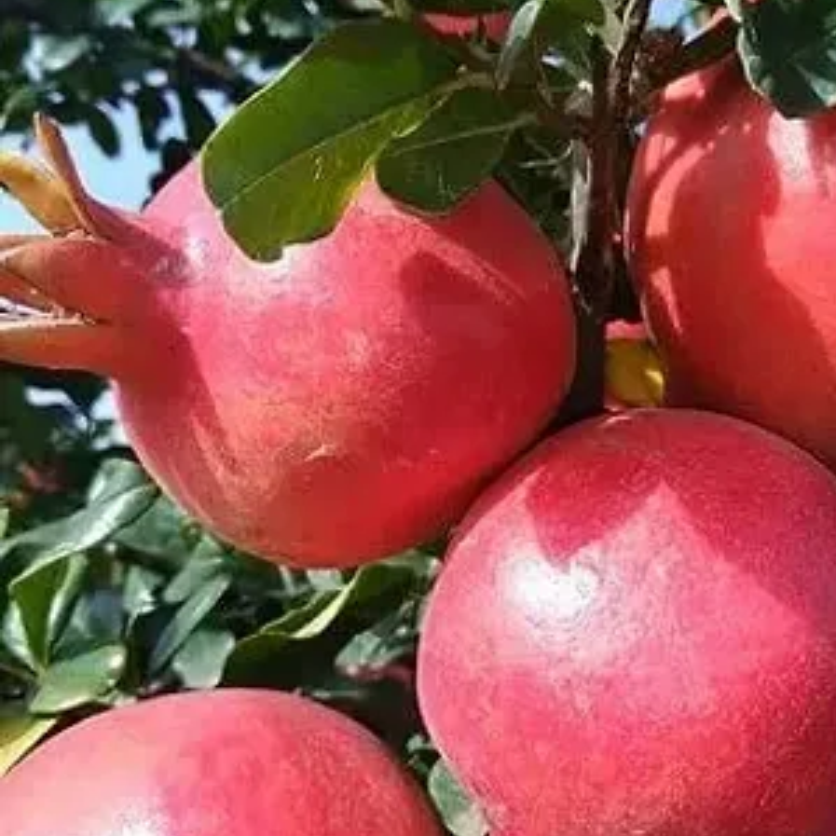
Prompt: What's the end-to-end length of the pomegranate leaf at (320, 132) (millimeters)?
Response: 45 mm.

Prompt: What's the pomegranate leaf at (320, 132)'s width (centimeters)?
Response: 2.2 cm.

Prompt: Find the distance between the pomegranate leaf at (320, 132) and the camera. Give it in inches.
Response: 20.7 in.

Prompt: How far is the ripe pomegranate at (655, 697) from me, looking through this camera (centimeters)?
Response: 51.4 cm.

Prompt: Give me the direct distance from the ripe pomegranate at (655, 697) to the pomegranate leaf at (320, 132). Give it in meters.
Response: 0.107 m.

